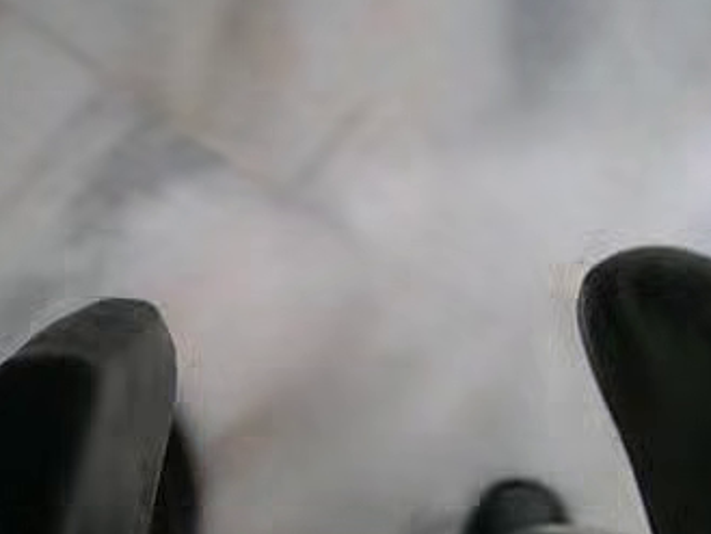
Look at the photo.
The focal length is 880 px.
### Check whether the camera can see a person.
no

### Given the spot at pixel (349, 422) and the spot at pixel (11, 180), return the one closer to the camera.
The spot at pixel (349, 422), it seems.

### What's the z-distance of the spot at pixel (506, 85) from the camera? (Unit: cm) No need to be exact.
It's roughly 63cm from the lens.

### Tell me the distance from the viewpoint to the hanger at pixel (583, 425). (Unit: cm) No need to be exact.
I don't see a hanger.

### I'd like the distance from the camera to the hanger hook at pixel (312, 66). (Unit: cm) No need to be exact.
The camera can't see the hanger hook from here.

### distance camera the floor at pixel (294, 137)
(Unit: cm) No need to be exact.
The floor at pixel (294, 137) sits about 65cm away.

